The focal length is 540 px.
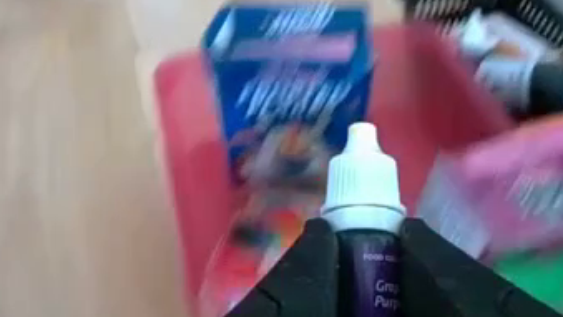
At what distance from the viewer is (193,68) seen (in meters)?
0.336

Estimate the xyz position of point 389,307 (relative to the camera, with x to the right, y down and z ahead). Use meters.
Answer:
(0.019, 0.026, 0.095)

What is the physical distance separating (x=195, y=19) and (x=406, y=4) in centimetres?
18.3

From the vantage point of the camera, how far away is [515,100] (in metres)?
0.342

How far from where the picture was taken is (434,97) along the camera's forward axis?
357 mm

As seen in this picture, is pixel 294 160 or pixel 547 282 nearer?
pixel 547 282

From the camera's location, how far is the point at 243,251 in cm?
22.1

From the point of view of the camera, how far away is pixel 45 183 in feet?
1.154

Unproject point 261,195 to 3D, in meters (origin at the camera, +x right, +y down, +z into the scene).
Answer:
(-0.010, 0.019, 0.286)

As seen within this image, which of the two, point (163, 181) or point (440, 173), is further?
point (163, 181)

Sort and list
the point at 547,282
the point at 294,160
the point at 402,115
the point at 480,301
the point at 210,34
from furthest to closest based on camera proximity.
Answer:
1. the point at 402,115
2. the point at 294,160
3. the point at 210,34
4. the point at 547,282
5. the point at 480,301

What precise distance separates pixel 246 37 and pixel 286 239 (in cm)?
9.8

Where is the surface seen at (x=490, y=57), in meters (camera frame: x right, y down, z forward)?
(0.145, -0.070, 0.364)

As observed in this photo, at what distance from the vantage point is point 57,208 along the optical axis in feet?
1.112

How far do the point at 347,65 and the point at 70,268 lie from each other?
194 mm

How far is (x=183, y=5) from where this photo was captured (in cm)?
48.1

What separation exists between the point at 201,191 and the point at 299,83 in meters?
0.122

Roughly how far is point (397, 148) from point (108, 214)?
19.1cm

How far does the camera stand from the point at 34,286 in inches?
11.98

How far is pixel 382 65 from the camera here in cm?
36.9

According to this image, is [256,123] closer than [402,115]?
Yes

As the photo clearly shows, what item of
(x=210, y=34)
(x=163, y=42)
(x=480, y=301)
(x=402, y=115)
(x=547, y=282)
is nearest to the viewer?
(x=480, y=301)

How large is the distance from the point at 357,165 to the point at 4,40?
427 mm
